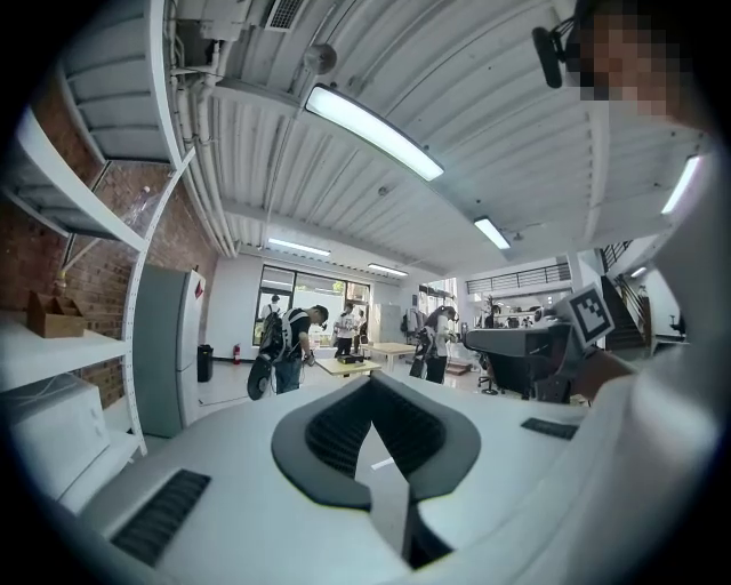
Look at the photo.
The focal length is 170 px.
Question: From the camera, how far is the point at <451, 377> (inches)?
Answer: 133.6 in.

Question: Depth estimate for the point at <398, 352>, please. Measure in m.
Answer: 2.790 m.

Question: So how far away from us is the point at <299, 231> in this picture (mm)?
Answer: 2686 mm.

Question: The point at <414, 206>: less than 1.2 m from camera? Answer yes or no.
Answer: No.

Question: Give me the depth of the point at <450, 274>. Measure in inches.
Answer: 184.5 in.

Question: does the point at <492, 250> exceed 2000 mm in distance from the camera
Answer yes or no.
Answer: Yes.

